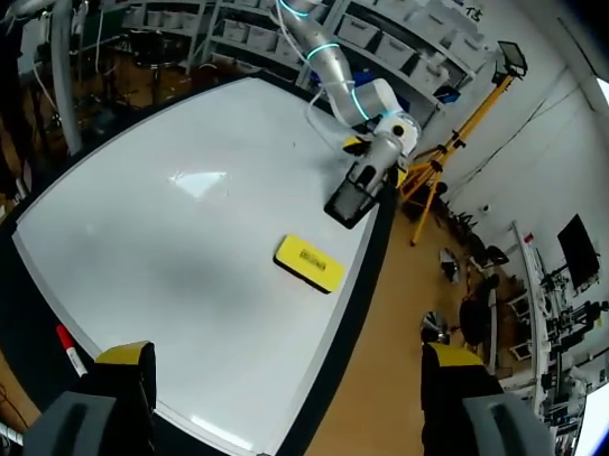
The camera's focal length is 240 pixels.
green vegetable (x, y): No green vegetable in view.
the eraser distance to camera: 0.366m.
